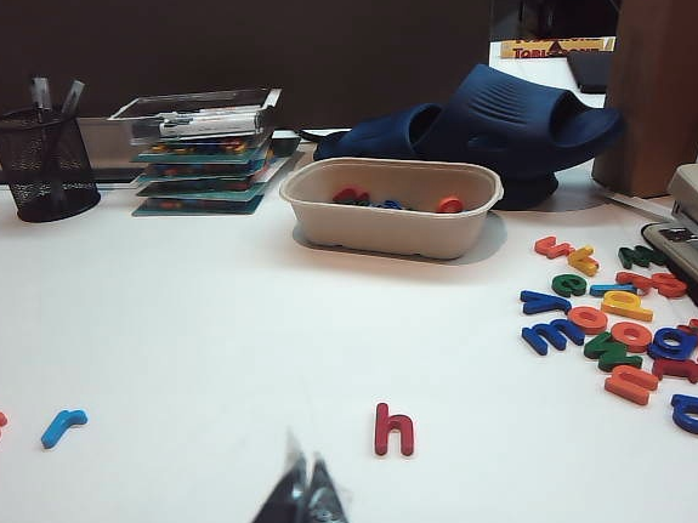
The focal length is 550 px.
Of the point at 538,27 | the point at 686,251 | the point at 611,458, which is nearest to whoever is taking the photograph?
the point at 611,458

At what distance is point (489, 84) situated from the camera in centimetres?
51.4

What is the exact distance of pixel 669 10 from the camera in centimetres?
44.3

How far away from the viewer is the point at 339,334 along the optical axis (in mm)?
378

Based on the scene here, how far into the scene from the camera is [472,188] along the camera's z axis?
1.628 feet

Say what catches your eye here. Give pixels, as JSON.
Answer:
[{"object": "beige tray", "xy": [391, 205]}]

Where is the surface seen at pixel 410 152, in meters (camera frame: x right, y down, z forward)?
(0.061, -0.108, 0.542)

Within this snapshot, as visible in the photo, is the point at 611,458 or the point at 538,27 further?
the point at 538,27

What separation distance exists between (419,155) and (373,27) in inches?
8.08

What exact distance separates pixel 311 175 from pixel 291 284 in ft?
0.442

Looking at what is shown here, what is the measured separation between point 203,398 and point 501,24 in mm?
3897

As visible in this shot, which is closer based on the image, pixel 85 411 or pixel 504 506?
pixel 504 506

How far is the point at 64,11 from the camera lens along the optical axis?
693mm

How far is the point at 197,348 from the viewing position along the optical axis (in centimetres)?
37.5

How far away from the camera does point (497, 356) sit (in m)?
0.347

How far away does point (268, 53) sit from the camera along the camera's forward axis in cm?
68.1

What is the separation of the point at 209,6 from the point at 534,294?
519mm

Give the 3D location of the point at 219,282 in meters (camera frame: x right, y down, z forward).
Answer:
(-0.105, 0.017, 0.449)
